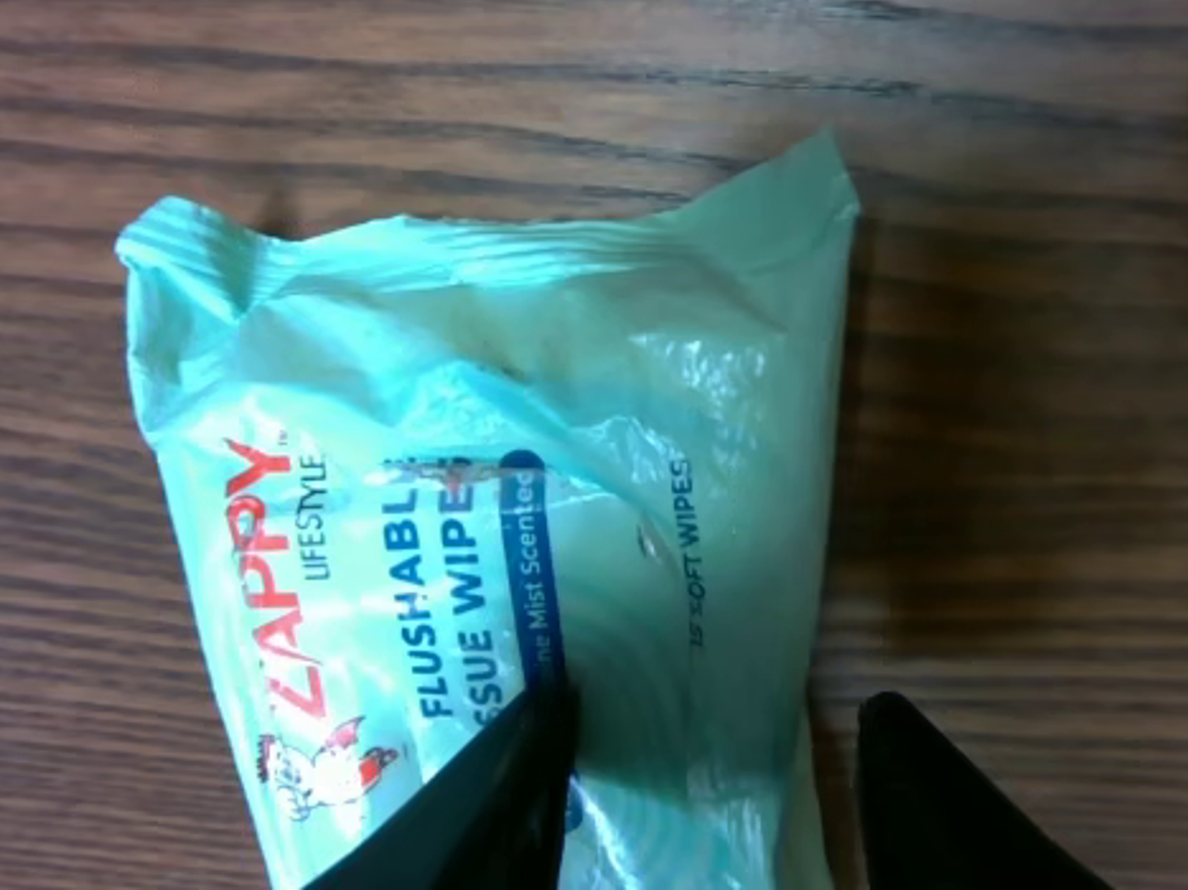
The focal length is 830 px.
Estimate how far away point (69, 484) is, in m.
0.116
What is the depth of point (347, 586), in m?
0.085
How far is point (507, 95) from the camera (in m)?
0.096
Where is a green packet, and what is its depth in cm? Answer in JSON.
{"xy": [487, 418], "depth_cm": 8.3}
